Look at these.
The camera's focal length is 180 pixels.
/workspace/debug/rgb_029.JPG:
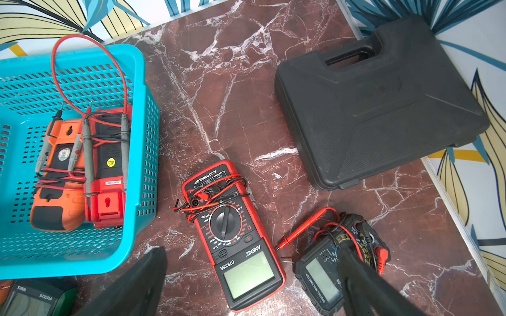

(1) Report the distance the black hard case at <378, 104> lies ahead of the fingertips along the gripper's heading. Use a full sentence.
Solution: The approach-axis offset between the TCP and the black hard case at <378, 104> is 18.3 cm.
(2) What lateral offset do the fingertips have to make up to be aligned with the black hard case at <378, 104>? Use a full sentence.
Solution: Lining my fingers up with the black hard case at <378, 104> takes a sideways move of 17.4 cm to the right.
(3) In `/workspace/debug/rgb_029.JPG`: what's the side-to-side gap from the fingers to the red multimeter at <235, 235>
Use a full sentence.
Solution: Measured sideways from the fingers, the position of the red multimeter at <235, 235> is 2.0 cm to the left.
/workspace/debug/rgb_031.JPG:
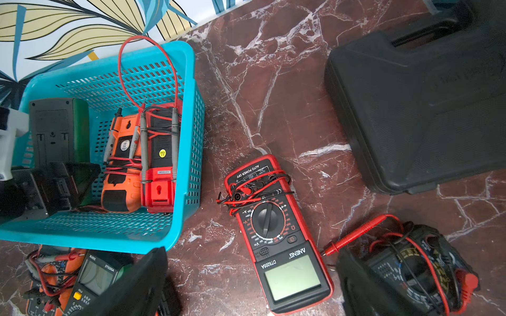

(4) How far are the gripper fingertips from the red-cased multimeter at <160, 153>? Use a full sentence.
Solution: The red-cased multimeter at <160, 153> lies roughly 24.5 cm from the fingertips.
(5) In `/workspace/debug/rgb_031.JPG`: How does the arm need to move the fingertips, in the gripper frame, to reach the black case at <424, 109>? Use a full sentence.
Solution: My fingers reach the black case at <424, 109> once I move 19.2 cm to the right, 4.4 cm up and 13.5 cm forward.
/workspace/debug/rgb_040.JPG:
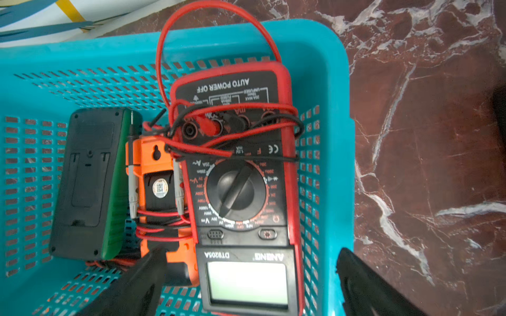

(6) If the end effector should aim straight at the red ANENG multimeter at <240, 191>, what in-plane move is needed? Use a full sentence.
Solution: Depth aside, aligning with the red ANENG multimeter at <240, 191> needs a move of 0.7 cm to the left and 0.9 cm up.
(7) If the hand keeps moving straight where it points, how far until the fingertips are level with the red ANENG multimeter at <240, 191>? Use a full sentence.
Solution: The gripper's remaining advance to be level with the red ANENG multimeter at <240, 191> is 4.2 cm.
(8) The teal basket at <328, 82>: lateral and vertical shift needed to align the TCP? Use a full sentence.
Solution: Centering the claw on the teal basket at <328, 82> means moving it 5.1 cm to the right and 7.6 cm up.
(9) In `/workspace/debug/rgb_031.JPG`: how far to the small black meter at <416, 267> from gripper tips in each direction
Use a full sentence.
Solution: The gripper-frame move from the fingertips to the small black meter at <416, 267> is 18.1 cm to the right, 9.9 cm down and 6.0 cm forward.
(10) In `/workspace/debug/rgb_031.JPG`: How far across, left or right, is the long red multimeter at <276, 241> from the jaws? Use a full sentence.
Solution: The left/right displacement of the long red multimeter at <276, 241> relative to the tool tip is 3.6 cm to the right.
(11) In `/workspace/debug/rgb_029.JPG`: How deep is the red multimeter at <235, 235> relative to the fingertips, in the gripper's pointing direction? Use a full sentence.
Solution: The forward offset of the red multimeter at <235, 235> from the gripper's fingertips along the gripper's axis is 11.6 cm.
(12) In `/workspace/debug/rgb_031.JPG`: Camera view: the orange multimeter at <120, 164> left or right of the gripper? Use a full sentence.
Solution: Aligning the TCP with the orange multimeter at <120, 164> requires a shift to the left.
